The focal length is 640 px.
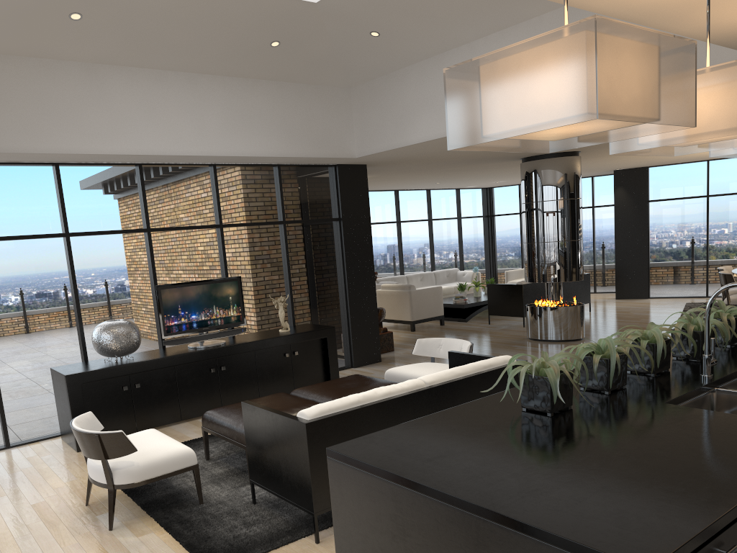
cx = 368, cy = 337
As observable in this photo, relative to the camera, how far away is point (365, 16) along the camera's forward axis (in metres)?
5.95

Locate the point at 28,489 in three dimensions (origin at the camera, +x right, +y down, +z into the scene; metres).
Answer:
(-2.72, 1.21, 5.08)

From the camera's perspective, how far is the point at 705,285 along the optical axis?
13.0 metres

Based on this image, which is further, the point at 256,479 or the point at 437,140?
the point at 437,140

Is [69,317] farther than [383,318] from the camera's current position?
No

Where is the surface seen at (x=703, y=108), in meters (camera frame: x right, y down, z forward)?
(1.23, -0.84, 2.33)

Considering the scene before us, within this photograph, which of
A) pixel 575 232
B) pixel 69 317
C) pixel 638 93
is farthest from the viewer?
pixel 575 232

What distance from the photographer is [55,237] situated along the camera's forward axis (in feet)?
20.8

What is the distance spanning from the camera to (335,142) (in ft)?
25.0

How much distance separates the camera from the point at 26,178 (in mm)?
6200

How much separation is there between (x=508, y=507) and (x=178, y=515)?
3.24 metres

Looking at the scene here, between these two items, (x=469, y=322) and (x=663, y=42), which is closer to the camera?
(x=663, y=42)

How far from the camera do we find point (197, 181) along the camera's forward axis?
7.27 meters

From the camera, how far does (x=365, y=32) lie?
6.26 m

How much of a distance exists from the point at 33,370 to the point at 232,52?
374cm

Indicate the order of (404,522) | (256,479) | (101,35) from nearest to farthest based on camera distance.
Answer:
1. (404,522)
2. (256,479)
3. (101,35)

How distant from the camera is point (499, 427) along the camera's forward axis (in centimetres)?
230

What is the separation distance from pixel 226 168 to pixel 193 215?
71 centimetres

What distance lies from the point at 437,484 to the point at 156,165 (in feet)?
20.1

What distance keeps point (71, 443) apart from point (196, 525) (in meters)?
2.60

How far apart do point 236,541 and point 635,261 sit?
1190 cm

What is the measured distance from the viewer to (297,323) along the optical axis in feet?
27.0

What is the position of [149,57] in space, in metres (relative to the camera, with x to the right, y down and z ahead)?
(-2.08, -2.65, 6.02)
